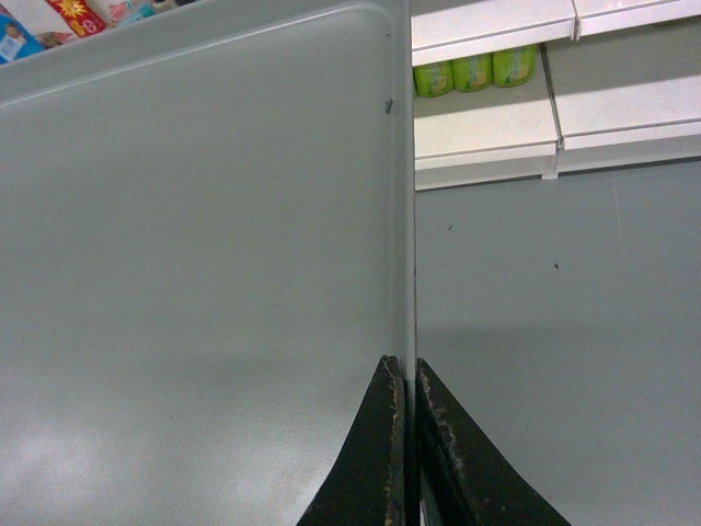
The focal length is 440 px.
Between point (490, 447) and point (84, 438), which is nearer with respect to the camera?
point (490, 447)

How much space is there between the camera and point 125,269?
150 mm

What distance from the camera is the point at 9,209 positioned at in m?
0.19

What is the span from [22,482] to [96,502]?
3.1 centimetres

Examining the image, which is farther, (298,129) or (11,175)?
(11,175)

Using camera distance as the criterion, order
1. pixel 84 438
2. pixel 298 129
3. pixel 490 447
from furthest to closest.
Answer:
pixel 298 129, pixel 84 438, pixel 490 447

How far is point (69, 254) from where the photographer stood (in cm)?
16.3

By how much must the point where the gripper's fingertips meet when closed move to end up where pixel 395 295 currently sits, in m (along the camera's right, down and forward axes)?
(0.000, -0.016, 0.008)

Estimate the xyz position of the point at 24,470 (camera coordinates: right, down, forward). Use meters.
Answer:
(-0.098, 0.059, 0.127)

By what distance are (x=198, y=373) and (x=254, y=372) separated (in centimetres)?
1.8

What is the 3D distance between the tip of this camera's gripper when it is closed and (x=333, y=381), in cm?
1.8

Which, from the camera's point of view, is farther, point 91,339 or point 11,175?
point 11,175

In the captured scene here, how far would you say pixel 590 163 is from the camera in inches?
40.71

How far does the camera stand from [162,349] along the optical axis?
13.0 centimetres

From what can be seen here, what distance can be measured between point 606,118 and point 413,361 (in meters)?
1.07

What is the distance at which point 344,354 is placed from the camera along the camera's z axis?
0.364 ft

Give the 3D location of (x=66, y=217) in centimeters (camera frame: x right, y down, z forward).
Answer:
(-11.8, -2.1, 17.5)

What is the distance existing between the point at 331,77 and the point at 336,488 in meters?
0.14

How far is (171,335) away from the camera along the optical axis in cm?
13.2

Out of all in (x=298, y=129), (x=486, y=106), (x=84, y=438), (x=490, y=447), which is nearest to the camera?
(x=490, y=447)

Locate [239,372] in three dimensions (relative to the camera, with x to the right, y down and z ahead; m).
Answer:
(-0.032, 0.028, 0.119)

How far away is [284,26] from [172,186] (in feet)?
0.27

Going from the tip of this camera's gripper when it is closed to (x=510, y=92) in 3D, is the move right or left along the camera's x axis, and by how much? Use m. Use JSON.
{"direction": "right", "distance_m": 0.364}

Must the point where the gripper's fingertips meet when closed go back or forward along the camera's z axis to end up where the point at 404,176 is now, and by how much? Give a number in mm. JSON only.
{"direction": "forward", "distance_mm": 21}

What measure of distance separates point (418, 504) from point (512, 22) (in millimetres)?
984

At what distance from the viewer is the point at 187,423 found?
0.12 meters

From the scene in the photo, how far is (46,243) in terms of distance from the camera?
172mm
